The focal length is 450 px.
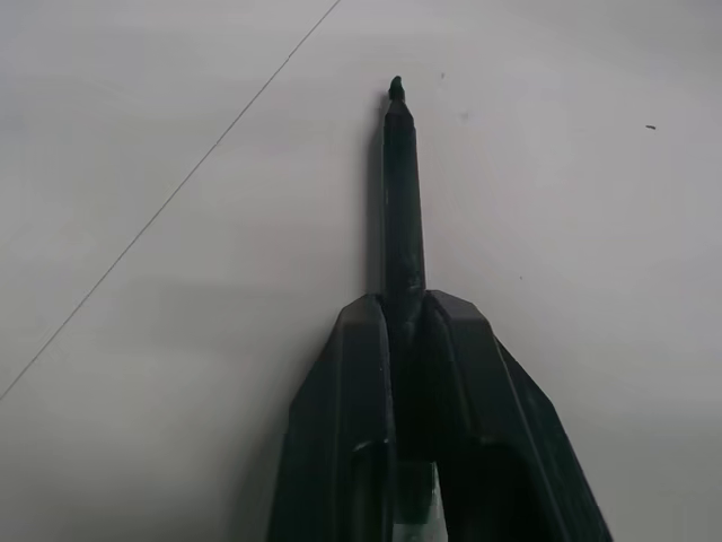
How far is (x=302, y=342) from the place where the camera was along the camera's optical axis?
3.70 inches

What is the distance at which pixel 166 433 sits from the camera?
8.6 cm

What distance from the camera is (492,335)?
72mm

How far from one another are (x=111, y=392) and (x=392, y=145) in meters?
0.084

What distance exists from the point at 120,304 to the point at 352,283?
53 mm

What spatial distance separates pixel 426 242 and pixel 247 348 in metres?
0.046

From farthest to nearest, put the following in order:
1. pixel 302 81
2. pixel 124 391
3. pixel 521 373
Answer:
1. pixel 302 81
2. pixel 124 391
3. pixel 521 373

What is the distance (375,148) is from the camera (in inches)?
4.70

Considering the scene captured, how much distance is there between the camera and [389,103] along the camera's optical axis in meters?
0.126

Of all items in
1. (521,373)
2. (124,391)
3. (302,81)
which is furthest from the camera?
(302,81)

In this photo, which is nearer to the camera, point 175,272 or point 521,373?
point 521,373

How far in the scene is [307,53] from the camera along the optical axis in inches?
5.50

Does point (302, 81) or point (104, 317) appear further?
point (302, 81)

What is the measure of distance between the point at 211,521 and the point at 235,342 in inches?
1.32

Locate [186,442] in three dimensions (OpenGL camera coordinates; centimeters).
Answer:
(-3.3, -3.2, -8.5)

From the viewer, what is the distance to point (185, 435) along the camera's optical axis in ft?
0.279

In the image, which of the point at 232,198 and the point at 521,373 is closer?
the point at 521,373

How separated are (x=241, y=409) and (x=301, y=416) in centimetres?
2.9

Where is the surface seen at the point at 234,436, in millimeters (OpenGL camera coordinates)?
(-24, -31, -84)

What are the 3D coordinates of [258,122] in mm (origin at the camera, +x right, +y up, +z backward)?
(-29, 43, -127)

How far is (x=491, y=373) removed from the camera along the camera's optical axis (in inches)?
2.56

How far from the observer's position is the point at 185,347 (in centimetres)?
9.5
